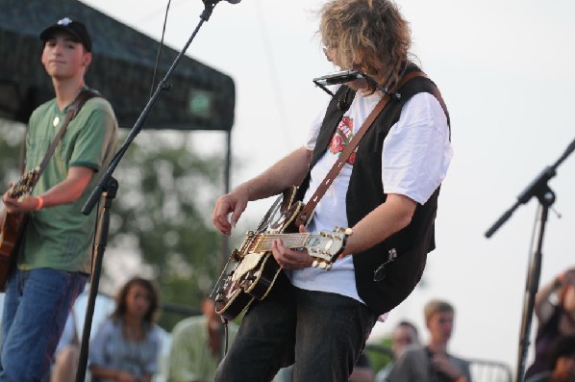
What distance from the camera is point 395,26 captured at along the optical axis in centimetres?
670

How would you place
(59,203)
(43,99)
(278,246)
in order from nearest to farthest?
1. (278,246)
2. (59,203)
3. (43,99)

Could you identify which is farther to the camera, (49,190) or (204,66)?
(204,66)

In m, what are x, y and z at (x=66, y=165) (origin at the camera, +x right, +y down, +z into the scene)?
(-1.12, -0.13, 8.91)

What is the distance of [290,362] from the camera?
7121mm

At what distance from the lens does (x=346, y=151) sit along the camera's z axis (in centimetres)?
673

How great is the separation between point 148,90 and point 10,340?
5.28 m

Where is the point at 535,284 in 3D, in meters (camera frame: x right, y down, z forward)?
(1.27, 0.48, 9.03)

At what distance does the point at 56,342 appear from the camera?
868 cm

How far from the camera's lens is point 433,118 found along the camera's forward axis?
650 centimetres

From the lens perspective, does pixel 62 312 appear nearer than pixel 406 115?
No

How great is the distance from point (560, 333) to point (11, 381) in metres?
5.31

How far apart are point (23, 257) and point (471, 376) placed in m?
6.80

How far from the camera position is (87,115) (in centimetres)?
892

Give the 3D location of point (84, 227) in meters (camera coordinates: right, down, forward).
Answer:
(-1.03, 0.18, 8.88)

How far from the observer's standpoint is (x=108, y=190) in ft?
25.3

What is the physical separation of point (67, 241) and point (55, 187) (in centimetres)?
33

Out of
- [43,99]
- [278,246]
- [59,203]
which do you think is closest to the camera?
[278,246]

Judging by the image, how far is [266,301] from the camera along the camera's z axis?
277 inches

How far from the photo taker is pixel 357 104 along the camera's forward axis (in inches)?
276

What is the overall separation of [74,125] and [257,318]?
2.33 m

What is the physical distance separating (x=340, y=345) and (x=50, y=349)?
8.28 feet

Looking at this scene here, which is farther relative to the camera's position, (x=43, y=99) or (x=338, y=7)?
(x=43, y=99)
